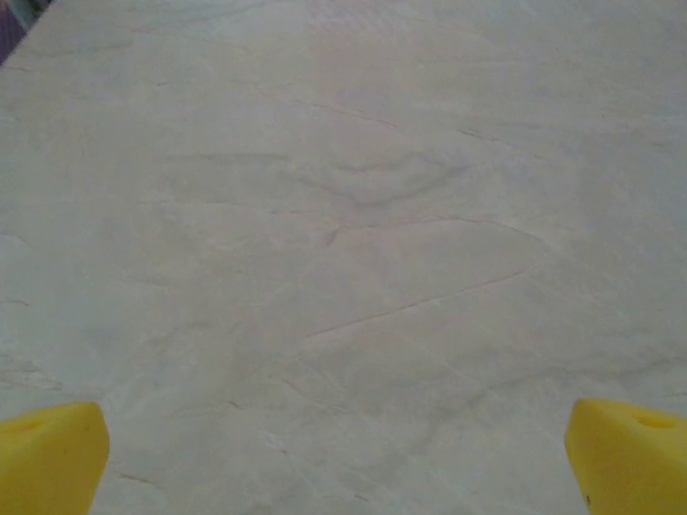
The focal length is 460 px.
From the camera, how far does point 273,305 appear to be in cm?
20.7

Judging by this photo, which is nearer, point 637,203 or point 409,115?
point 637,203

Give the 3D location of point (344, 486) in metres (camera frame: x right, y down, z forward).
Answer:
(0.000, 0.082, 0.165)

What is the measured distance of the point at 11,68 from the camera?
0.329 metres

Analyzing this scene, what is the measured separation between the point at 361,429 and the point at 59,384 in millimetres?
130

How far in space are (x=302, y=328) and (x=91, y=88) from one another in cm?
24.1

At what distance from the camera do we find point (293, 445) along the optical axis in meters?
0.174

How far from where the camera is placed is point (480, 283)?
208mm

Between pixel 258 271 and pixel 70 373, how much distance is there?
92mm

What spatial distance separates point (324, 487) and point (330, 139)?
0.182 meters

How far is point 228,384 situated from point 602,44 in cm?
31.3

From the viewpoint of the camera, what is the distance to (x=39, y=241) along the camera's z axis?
0.774 feet

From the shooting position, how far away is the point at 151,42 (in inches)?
13.28

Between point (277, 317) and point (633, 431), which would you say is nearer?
point (633, 431)

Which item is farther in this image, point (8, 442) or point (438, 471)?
point (438, 471)

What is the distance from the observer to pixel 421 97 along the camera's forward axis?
0.927 feet

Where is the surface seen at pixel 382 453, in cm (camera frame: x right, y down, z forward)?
(1.4, 7.3, 17.1)

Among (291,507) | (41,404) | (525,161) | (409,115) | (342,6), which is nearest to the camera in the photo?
(291,507)

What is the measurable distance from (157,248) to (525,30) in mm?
282

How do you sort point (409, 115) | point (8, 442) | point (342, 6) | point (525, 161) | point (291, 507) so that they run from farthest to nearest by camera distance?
1. point (342, 6)
2. point (409, 115)
3. point (525, 161)
4. point (291, 507)
5. point (8, 442)

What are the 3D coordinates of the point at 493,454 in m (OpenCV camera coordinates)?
(0.055, 0.072, 0.169)

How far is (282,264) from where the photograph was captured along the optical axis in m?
0.220

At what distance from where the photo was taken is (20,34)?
1.338ft
